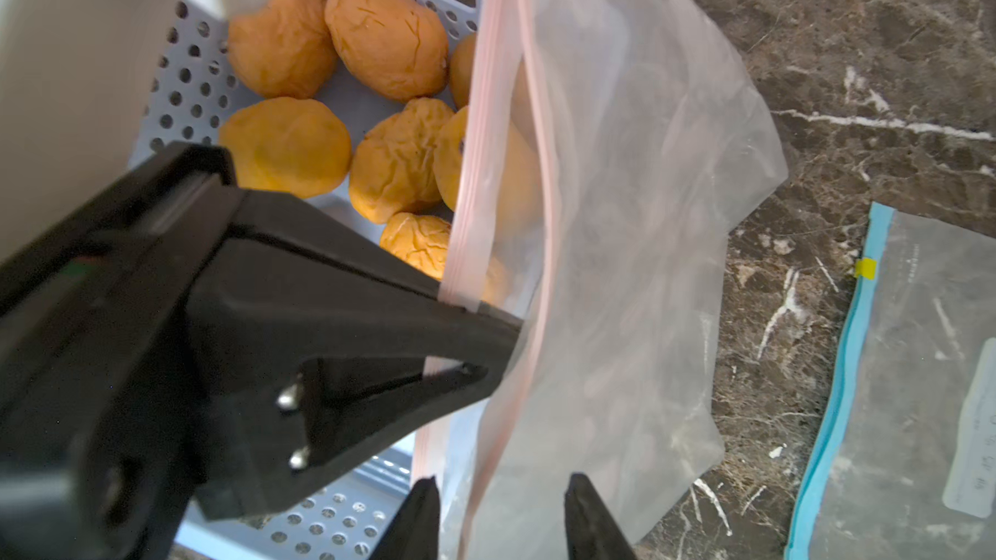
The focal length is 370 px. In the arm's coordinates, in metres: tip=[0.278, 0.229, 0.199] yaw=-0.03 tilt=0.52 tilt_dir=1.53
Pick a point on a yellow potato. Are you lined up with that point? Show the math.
Yellow potato: pixel (393, 185)
Spot straight below the gripper: (501, 372)
Error right in the picture ~ -0.070 m
Error up in the picture ~ 0.117 m
Picture right, in the arm's axes = (cos(yaw), sin(yaw)) = (cos(-0.03), sin(-0.03)) = (1.000, -0.030)
Picture up, in the arm's axes = (-sin(yaw), cos(yaw)) = (0.030, 1.000)
Move = error right * picture right + error up * picture up = -0.070 * (1.000, -0.030) + 0.117 * (0.030, 1.000) = (-0.066, 0.119) m
Target = tip + move = (0.278, 0.229) + (-0.066, 0.119) = (0.212, 0.348) m
Length of the move = sqrt((-0.066)**2 + 0.119**2) = 0.136 m
Lined up (within 0.02 m)? 0.136 >= 0.02, so no
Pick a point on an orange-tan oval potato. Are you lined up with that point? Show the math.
Orange-tan oval potato: pixel (389, 35)
Spot straight below the gripper: (501, 372)
Error right in the picture ~ -0.070 m
Error up in the picture ~ 0.198 m
Picture right, in the arm's axes = (cos(yaw), sin(yaw)) = (cos(-0.03), sin(-0.03)) = (1.000, -0.030)
Picture up, in the arm's axes = (-sin(yaw), cos(yaw)) = (0.030, 1.000)
Move = error right * picture right + error up * picture up = -0.070 * (1.000, -0.030) + 0.198 * (0.030, 1.000) = (-0.064, 0.200) m
Target = tip + move = (0.278, 0.229) + (-0.064, 0.200) = (0.214, 0.429) m
Length of the move = sqrt((-0.064)**2 + 0.200**2) = 0.210 m
Lined up (within 0.02 m)? 0.210 >= 0.02, so no
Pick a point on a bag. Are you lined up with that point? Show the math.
Bag: pixel (913, 514)
Spot straight below the gripper: (501, 372)
Error right in the picture ~ 0.314 m
Error up in the picture ~ -0.099 m
Picture right, in the arm's axes = (cos(yaw), sin(yaw)) = (cos(-0.03), sin(-0.03)) = (1.000, -0.030)
Picture up, in the arm's axes = (-sin(yaw), cos(yaw)) = (0.030, 1.000)
Move = error right * picture right + error up * picture up = 0.314 * (1.000, -0.030) + (-0.099) * (0.030, 1.000) = (0.311, -0.108) m
Target = tip + move = (0.278, 0.229) + (0.311, -0.108) = (0.589, 0.121) m
Length of the move = sqrt(0.311**2 + (-0.108)**2) = 0.329 m
Lined up (within 0.02 m)? 0.329 >= 0.02, so no
